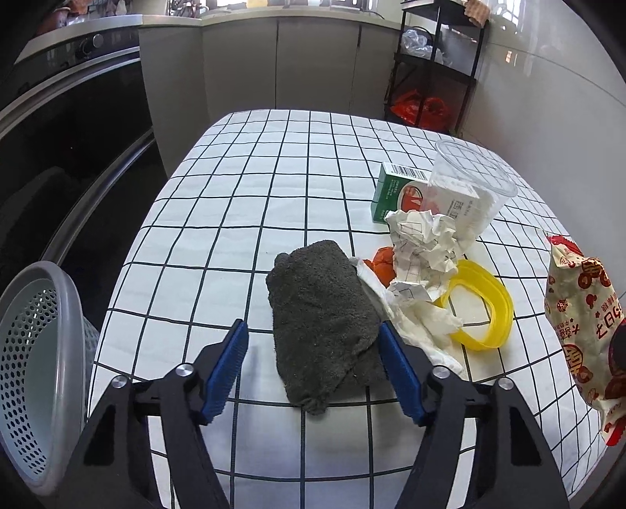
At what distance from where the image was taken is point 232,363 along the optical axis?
9.2 cm

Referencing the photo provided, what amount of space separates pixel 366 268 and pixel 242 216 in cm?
13.9

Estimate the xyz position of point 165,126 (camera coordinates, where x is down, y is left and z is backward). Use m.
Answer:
(-0.479, 0.522, -0.627)

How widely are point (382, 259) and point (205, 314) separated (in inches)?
5.15

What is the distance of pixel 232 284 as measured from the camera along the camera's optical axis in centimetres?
17.0

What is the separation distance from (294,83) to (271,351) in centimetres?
115.5

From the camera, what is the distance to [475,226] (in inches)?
5.75

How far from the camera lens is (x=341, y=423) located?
11.5 centimetres

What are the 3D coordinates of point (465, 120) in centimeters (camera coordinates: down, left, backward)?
(-54.1, -58.1, -65.8)

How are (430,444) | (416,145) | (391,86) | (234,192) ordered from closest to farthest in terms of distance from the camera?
(430,444), (234,192), (416,145), (391,86)

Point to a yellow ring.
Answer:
(485, 313)

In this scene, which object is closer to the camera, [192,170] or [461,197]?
[461,197]

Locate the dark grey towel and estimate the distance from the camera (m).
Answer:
(325,321), 0.110 m

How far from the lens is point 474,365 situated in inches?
5.30

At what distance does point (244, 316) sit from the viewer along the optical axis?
15.5cm

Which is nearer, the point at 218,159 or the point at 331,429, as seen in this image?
the point at 331,429

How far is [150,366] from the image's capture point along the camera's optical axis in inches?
4.83

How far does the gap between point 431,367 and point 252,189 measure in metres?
0.234

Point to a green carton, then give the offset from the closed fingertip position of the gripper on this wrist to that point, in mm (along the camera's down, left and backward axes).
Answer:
(391,192), offset (-95, -68, -64)

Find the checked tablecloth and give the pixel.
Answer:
(243, 204)

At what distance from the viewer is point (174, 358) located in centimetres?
13.0
